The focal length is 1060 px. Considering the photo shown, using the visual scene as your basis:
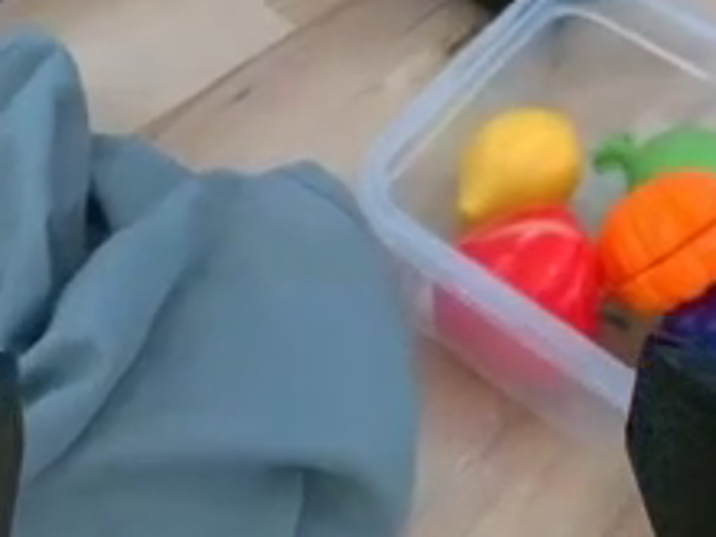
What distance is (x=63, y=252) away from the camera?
0.311 metres

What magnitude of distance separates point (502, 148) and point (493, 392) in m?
0.090

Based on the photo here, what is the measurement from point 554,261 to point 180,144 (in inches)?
6.15

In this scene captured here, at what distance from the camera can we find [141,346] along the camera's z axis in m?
0.309

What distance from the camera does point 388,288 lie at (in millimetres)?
349

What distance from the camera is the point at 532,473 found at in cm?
37.6

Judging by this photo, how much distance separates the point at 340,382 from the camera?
1.061 ft

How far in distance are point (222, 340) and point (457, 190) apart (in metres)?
0.123

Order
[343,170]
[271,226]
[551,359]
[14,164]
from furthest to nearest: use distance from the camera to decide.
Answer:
[343,170]
[271,226]
[551,359]
[14,164]

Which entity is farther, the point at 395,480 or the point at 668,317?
the point at 668,317

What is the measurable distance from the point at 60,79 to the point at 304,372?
12.6cm

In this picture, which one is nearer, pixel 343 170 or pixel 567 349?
pixel 567 349

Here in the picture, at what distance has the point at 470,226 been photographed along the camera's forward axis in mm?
408

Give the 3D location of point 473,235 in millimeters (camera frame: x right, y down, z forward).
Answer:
(38, -11, 364)

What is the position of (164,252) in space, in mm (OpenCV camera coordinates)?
(-60, -5, 322)

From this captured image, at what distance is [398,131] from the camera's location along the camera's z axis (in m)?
0.357

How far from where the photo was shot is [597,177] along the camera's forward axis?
45.2 cm

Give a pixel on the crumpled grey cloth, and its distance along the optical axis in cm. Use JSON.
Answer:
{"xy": [115, 395], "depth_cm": 30.3}
